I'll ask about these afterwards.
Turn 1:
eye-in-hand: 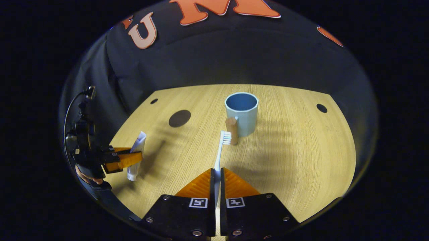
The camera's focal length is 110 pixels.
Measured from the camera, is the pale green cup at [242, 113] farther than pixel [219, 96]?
No
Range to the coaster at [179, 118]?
I'd say 41.7 centimeters.
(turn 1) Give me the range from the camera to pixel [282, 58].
It's 27.5 centimeters away.
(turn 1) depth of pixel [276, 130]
I'd estimate 28.1 centimeters.
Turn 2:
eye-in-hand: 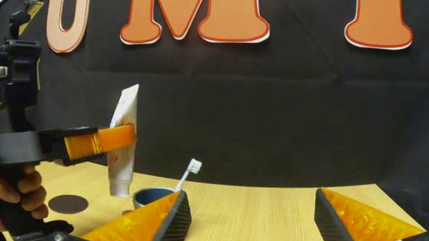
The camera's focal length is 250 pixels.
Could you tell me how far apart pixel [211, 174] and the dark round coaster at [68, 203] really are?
Straight line: 36.7 centimeters.
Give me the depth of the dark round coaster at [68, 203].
Estimated at 45.4 centimeters.
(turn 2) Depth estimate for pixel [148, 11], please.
53.2 centimeters.
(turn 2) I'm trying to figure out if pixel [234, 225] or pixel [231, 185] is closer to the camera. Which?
Going with pixel [234, 225].
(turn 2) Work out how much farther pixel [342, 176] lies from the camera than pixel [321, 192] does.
It's 40.3 centimeters deeper.
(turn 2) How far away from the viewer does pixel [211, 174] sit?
It's roughly 61.9 centimeters from the lens.
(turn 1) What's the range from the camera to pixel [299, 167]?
I'd estimate 18.5 centimeters.
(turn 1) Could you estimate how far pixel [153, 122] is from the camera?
44.2 centimeters, roughly.
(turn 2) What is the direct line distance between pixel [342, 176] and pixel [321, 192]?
Close to 48.5 centimeters.
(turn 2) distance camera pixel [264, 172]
The camera is 58.2 centimeters from pixel [264, 172].
